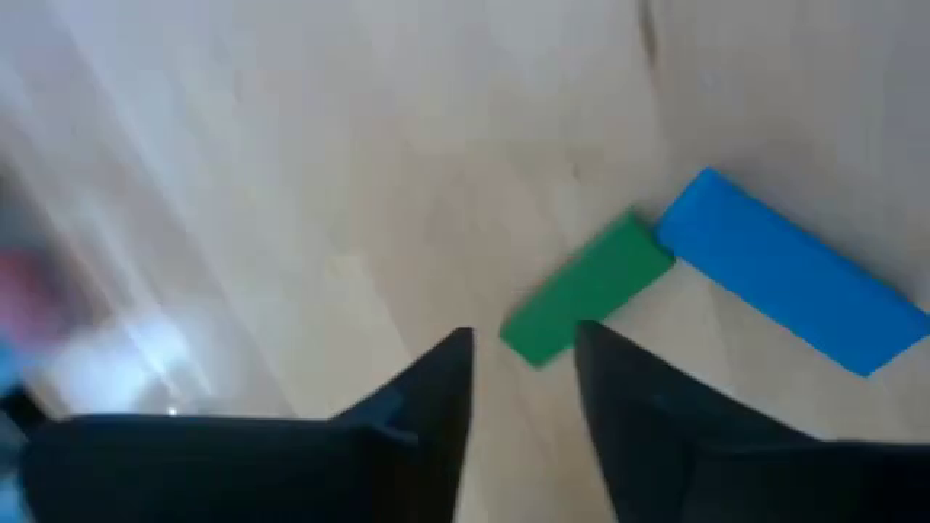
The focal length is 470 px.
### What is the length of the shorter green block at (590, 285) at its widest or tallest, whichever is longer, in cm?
7.6

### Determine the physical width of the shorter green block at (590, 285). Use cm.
2.7

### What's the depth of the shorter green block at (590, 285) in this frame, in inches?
7.4

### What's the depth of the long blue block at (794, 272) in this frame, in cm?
16.2

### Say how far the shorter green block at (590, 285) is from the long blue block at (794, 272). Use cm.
7.0

